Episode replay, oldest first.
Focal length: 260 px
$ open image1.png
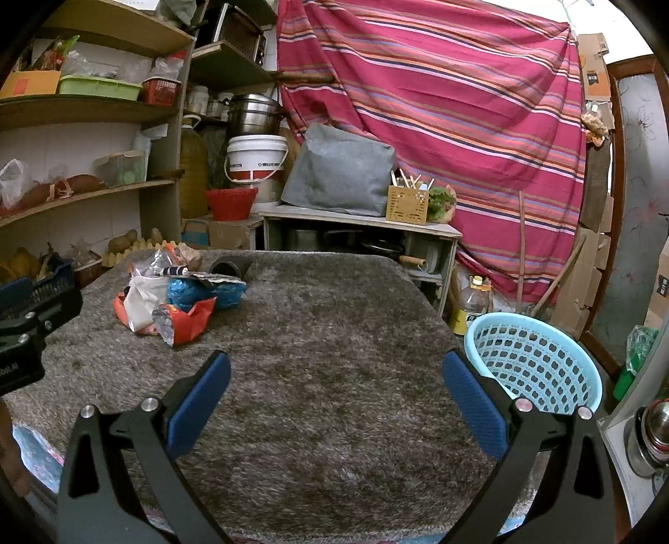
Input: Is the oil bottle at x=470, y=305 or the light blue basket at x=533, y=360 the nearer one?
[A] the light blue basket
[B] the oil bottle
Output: A
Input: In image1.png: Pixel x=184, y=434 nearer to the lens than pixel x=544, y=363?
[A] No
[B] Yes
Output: B
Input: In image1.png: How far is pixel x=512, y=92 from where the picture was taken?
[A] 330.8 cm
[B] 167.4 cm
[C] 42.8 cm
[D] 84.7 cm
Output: D
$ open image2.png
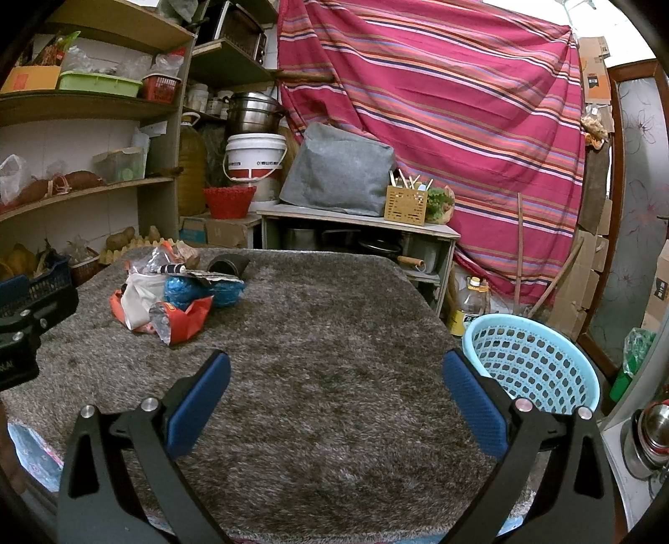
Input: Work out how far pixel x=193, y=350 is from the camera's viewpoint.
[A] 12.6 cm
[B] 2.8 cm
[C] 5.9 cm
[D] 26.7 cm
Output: D
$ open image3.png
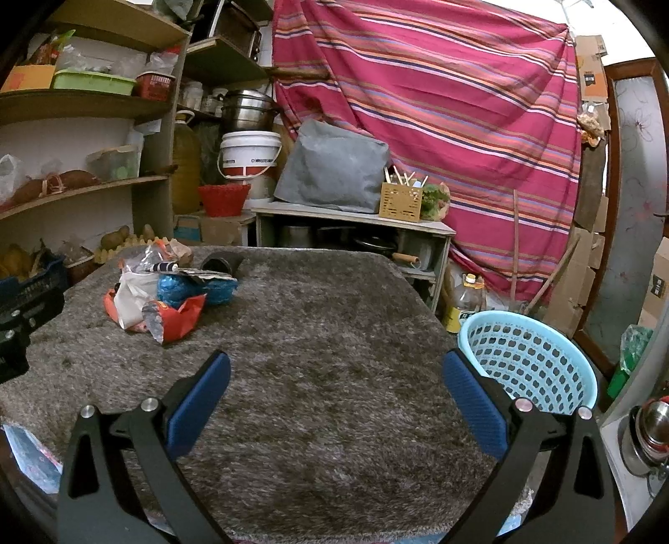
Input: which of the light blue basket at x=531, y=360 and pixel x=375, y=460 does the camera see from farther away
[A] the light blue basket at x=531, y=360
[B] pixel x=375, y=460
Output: A
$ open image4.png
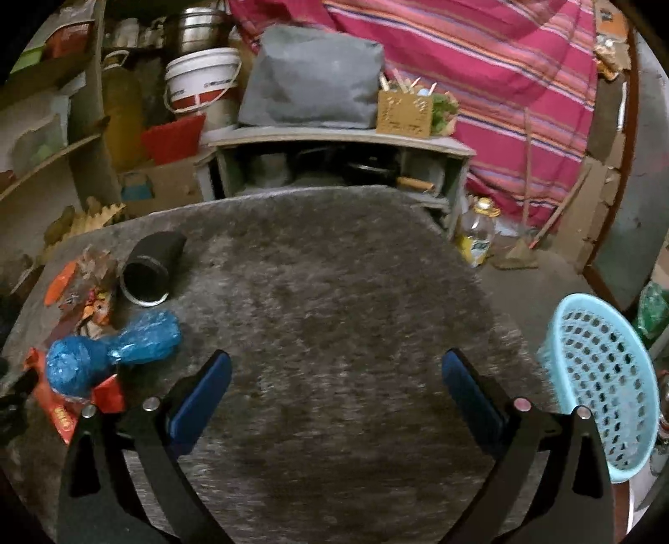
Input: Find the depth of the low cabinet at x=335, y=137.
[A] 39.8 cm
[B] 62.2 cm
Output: B
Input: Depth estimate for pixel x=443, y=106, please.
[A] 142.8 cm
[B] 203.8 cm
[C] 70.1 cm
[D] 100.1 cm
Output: C
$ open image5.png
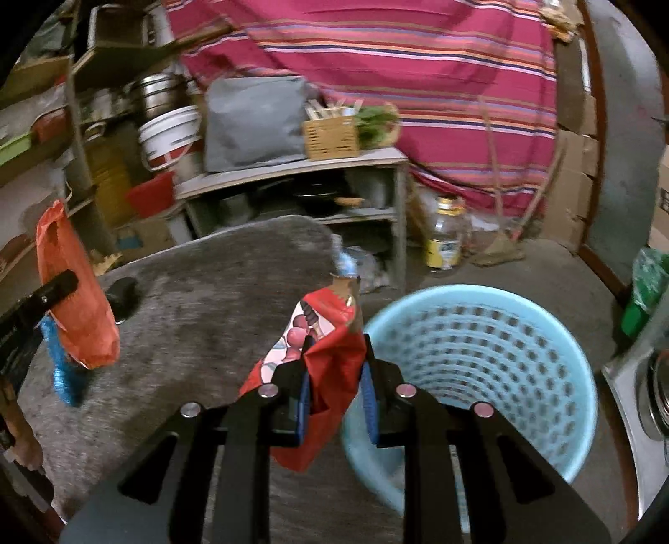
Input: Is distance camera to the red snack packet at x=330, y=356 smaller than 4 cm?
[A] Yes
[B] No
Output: B
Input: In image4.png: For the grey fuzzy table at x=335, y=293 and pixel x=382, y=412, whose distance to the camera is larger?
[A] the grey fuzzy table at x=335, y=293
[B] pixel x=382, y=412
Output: A
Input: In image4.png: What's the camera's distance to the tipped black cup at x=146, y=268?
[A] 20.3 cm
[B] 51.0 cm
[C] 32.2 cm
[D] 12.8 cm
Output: A
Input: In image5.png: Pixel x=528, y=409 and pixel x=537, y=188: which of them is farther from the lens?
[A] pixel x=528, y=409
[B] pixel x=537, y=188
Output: B
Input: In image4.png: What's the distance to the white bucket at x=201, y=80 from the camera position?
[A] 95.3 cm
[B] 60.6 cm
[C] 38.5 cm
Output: B
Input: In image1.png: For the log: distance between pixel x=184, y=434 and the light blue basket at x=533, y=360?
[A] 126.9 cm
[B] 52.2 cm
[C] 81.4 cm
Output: B
